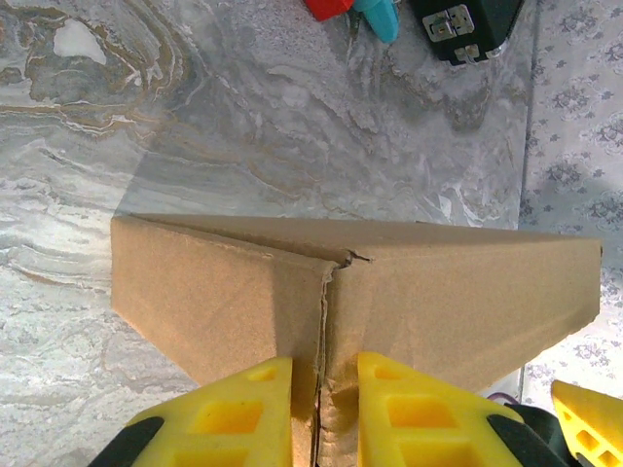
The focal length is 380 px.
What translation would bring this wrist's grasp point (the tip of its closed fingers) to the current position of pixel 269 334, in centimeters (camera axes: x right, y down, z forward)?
(-1.3, -0.9, 0.6)

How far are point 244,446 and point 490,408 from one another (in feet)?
0.135

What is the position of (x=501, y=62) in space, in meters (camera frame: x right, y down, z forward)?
(0.239, -0.221, 0.487)

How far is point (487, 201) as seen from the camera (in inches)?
19.71

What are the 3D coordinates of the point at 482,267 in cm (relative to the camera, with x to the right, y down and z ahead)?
(5.9, 1.2, 13.5)

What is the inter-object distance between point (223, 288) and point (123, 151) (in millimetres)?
125

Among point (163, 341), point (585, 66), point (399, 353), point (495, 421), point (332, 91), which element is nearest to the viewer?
point (495, 421)

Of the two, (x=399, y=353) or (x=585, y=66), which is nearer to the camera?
(x=399, y=353)

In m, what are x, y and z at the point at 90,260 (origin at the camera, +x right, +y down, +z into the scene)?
(-0.115, 0.013, 0.192)

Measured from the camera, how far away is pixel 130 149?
0.199 m

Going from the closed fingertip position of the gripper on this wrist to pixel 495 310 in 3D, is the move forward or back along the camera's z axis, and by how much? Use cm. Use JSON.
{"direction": "forward", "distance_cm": 5.3}

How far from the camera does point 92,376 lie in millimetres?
199

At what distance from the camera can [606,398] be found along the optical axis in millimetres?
233

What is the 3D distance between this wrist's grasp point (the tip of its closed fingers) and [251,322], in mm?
24

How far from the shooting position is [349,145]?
1.023 feet

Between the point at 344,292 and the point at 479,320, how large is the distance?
0.246 feet

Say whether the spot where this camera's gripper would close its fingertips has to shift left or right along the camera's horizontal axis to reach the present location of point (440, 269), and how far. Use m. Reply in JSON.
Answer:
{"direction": "right", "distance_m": 0.036}

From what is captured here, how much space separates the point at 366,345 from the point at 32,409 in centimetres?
18.3

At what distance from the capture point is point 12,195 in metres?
0.168

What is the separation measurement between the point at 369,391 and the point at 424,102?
0.360 metres

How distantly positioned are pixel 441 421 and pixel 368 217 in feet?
0.909

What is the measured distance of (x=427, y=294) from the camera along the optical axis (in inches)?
4.37

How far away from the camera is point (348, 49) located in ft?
0.980

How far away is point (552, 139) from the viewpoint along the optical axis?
2.047ft

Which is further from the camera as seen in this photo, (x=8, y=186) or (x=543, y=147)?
(x=543, y=147)

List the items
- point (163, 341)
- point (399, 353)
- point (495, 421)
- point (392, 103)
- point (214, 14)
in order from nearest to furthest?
point (495, 421) → point (399, 353) → point (163, 341) → point (214, 14) → point (392, 103)
